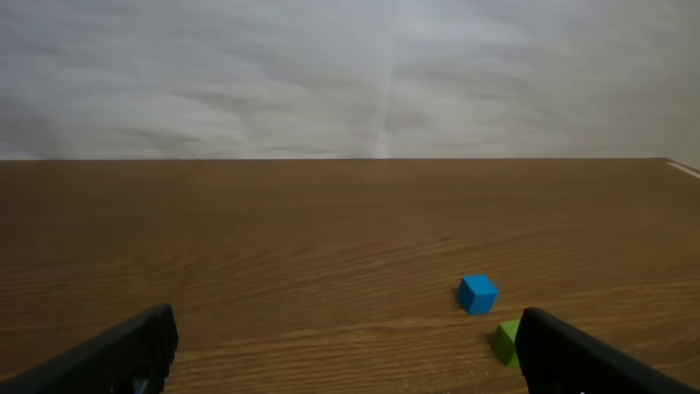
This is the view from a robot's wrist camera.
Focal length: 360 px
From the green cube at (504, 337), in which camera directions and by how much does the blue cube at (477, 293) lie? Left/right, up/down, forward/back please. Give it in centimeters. 1.0 cm left, 2.9 cm up, 3.8 cm forward
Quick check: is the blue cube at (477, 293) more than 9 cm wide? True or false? false
